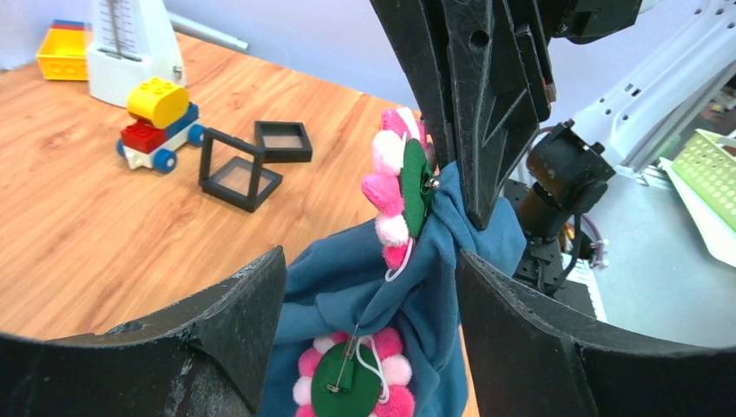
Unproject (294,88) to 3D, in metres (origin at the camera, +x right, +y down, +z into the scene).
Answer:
(-0.141, -0.218, 0.660)

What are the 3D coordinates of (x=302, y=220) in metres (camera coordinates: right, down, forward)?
(-0.085, 0.010, 0.443)

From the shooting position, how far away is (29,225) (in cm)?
35.6

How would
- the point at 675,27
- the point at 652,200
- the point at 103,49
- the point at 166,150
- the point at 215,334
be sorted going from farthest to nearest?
the point at 652,200 > the point at 675,27 > the point at 103,49 > the point at 166,150 > the point at 215,334

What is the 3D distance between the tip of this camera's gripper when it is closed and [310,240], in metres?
0.285

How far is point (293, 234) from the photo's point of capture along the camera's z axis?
1.395 ft

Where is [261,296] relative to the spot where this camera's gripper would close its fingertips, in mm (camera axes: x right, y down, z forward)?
(-33, 8, -36)

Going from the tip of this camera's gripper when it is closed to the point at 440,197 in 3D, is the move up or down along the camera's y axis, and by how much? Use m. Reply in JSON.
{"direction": "up", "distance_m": 0.023}

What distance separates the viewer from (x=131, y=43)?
477 millimetres

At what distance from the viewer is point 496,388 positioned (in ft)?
0.330

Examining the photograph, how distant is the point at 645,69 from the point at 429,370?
406mm

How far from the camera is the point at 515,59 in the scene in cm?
17.6

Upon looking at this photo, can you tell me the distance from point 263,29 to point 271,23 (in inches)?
0.81

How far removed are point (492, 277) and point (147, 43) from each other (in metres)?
0.547

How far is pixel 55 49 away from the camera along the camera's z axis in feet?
1.710

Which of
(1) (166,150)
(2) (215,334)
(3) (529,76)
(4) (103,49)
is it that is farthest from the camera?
(4) (103,49)

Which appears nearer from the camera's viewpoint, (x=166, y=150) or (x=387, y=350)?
(x=387, y=350)

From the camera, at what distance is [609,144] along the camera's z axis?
1.316ft

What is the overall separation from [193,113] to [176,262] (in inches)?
8.20

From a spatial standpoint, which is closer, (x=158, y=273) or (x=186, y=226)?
(x=158, y=273)

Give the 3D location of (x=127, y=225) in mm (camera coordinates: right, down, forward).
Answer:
(-254, 14, 382)

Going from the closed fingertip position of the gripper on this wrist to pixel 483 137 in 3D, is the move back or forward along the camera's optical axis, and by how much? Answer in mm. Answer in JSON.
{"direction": "forward", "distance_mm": 19}

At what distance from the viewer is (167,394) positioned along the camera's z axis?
0.062m

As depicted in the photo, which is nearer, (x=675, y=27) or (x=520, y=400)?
(x=520, y=400)

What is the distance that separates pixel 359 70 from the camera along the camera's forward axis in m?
0.742

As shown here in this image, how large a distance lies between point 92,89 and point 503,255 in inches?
22.94

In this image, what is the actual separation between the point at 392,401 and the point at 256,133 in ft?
1.421
